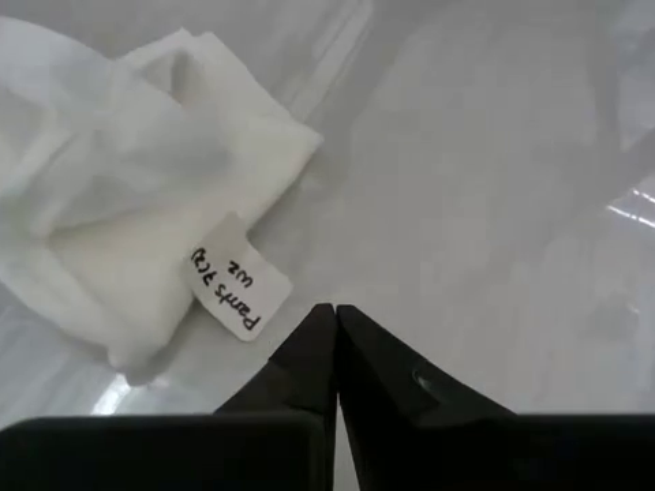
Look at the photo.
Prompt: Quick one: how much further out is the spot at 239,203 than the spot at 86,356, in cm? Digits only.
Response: 4.3

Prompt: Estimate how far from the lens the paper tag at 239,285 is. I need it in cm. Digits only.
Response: 20.5

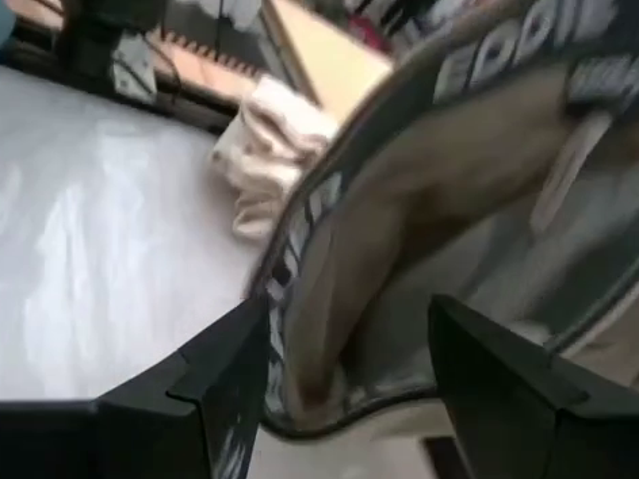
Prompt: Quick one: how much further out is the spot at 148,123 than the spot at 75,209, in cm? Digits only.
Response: 13.9

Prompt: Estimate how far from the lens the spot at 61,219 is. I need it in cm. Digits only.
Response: 38.7

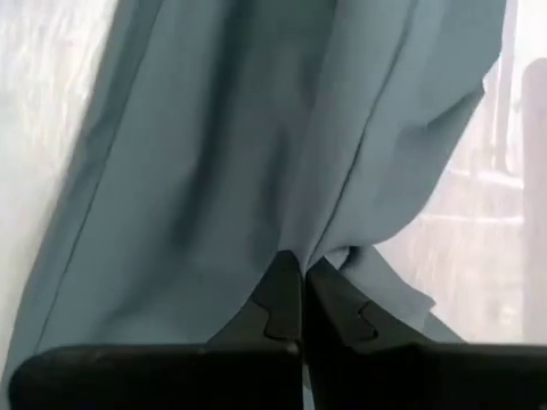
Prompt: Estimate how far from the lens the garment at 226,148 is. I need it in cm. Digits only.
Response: 25.6

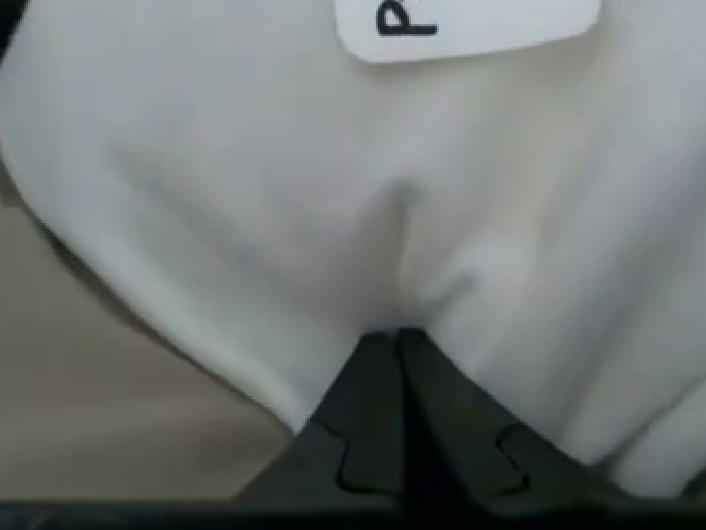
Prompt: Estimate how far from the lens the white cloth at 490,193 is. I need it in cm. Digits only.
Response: 11.3

